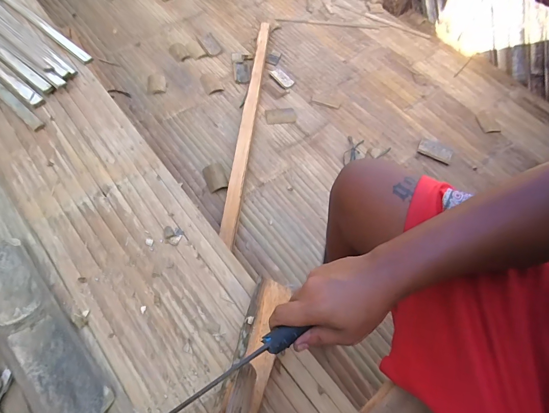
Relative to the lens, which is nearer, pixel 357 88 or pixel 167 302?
pixel 167 302

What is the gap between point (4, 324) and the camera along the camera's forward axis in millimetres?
392

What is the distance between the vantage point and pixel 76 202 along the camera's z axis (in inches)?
20.00

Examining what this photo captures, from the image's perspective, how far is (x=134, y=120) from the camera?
3.928 feet

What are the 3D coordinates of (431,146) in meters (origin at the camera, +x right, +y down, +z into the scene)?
(0.618, -0.236, 1.210)

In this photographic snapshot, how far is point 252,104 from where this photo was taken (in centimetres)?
118.8

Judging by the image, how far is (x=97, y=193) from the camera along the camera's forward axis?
516 mm

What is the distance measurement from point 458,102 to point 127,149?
137.0 centimetres

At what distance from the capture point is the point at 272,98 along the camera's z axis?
128.4 cm

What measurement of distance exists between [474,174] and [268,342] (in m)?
1.167

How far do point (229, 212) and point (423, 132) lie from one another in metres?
0.860

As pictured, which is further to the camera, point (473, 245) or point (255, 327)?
point (255, 327)

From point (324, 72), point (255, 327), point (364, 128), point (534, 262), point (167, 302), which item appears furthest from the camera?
point (324, 72)

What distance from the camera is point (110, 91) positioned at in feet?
4.015

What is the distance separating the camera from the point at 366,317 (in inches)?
12.05

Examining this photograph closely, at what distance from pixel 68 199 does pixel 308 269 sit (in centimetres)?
66.7

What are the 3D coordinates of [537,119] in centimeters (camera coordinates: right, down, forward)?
(111.8, -36.8, 130.9)

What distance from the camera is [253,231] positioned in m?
1.006

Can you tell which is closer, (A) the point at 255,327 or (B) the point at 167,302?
(A) the point at 255,327

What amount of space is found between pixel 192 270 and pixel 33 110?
1.479 feet

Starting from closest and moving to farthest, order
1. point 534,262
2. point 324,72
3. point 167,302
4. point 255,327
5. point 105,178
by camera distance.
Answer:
point 534,262, point 255,327, point 167,302, point 105,178, point 324,72

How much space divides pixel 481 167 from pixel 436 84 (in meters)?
0.456

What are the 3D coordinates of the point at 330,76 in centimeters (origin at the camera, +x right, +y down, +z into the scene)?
(25.2, -58.0, 137.1)
